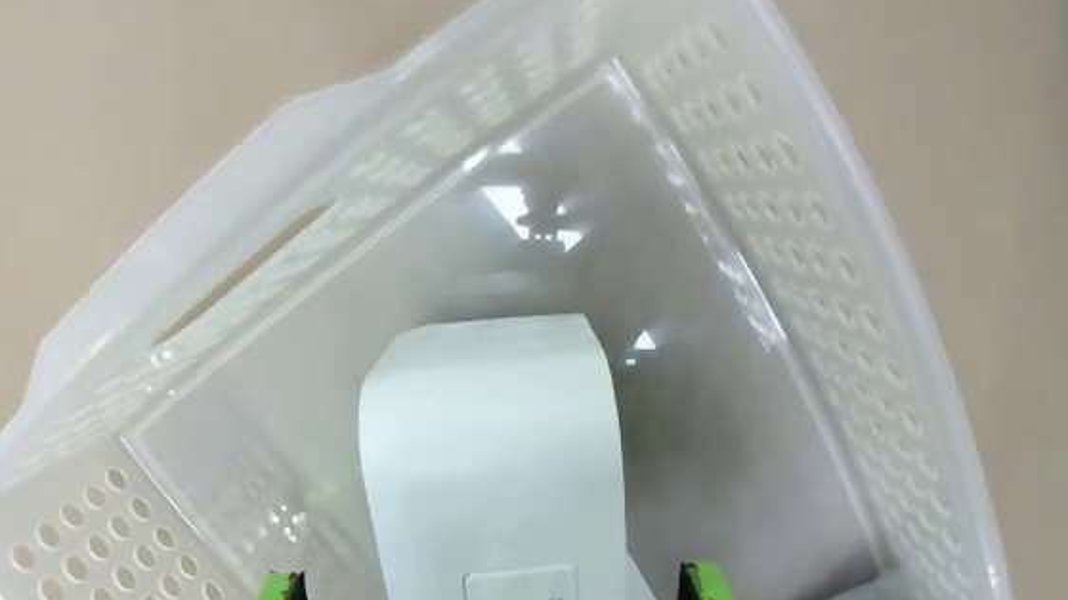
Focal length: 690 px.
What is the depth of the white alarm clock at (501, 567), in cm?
13.0
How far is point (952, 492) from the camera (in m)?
0.119
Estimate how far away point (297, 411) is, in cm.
20.0
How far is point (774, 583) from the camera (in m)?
0.199
